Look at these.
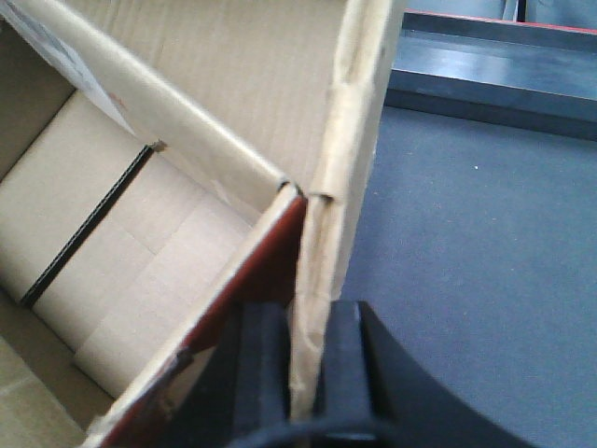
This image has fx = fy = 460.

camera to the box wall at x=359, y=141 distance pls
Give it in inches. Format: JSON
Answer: {"answer_in": 3.9}
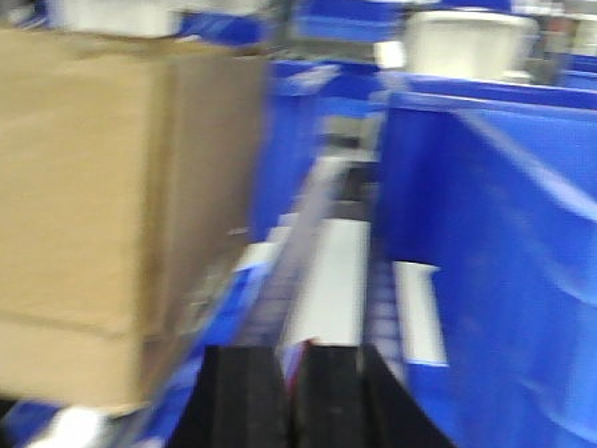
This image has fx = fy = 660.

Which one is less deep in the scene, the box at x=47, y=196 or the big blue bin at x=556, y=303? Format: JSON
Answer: {"answer": "big blue bin"}
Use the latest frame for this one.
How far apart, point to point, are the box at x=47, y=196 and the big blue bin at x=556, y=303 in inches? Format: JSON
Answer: {"answer_in": 9.3}
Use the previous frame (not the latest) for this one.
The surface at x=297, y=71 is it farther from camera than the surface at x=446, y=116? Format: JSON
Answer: {"answer": false}
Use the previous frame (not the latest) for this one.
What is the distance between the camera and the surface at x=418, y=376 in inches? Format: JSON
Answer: {"answer_in": 3.1}
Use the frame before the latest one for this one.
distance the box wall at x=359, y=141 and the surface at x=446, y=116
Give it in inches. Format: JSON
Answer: {"answer_in": 27.0}
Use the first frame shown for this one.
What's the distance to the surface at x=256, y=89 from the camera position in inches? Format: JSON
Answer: {"answer_in": 10.9}
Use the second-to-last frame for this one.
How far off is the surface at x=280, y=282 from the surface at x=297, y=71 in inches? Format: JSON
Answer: {"answer_in": 7.0}
